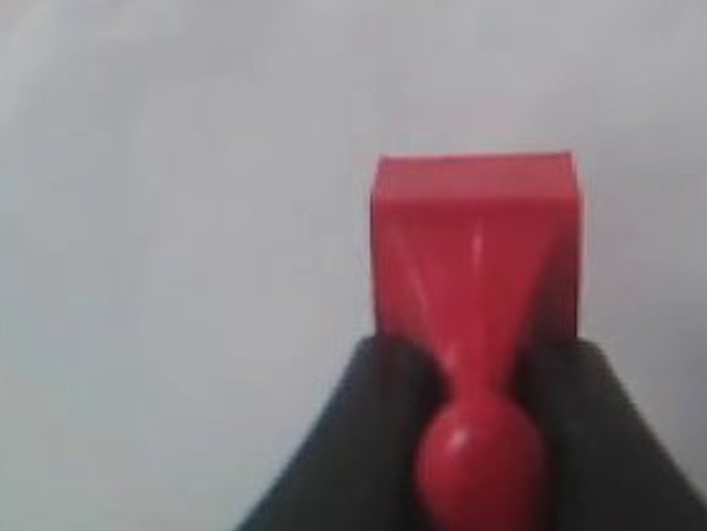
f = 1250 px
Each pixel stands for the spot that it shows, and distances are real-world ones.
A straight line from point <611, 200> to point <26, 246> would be 76 millimeters long.
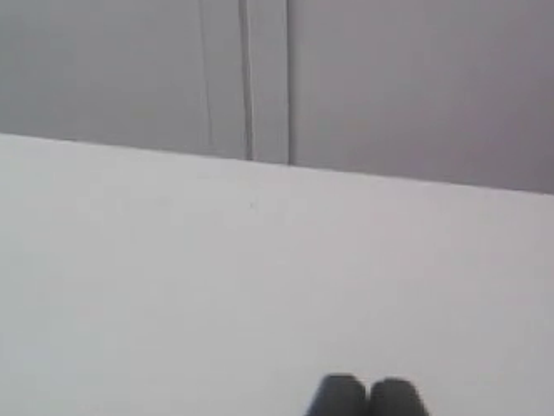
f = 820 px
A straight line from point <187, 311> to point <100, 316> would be 58 millimeters long.
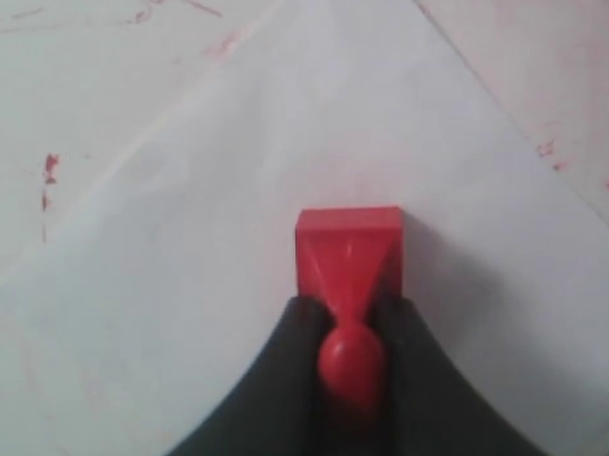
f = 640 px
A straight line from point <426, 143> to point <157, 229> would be 60 millimeters long.
